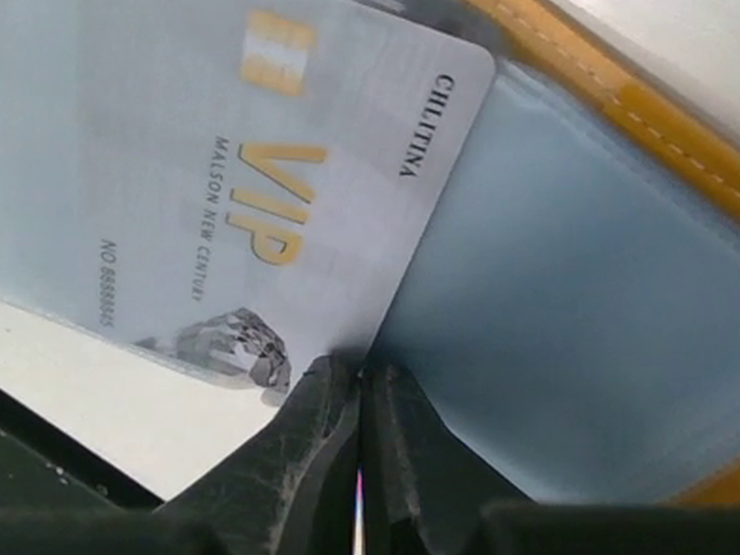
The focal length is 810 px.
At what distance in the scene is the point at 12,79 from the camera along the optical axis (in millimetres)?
123

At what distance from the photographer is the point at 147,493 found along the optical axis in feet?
0.813

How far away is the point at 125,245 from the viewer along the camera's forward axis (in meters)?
0.139

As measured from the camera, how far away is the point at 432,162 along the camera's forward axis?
113mm

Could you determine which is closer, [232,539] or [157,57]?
[232,539]

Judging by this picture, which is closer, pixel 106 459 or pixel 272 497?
pixel 272 497

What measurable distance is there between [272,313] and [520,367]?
0.043m

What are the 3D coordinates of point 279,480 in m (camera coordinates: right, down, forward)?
(-0.010, 0.022, 0.088)

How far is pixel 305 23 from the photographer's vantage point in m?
0.105

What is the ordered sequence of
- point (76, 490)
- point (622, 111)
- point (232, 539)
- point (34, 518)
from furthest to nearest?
point (76, 490), point (622, 111), point (232, 539), point (34, 518)

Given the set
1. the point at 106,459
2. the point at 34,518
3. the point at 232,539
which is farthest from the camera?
the point at 106,459

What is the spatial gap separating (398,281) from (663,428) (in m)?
0.046

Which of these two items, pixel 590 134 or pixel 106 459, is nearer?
pixel 590 134

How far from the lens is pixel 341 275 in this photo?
0.130 metres

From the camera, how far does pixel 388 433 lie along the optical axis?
10.4 cm

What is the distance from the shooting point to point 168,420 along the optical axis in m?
0.210

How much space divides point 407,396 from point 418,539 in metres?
0.051

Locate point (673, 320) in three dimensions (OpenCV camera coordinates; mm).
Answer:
(42, 6, 112)

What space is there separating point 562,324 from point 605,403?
0.015m

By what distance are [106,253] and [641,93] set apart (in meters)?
0.092

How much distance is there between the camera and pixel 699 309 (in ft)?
0.359

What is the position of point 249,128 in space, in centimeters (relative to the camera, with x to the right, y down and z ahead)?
(-1.7, -2.1, 11.7)

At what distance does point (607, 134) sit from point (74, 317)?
0.343ft
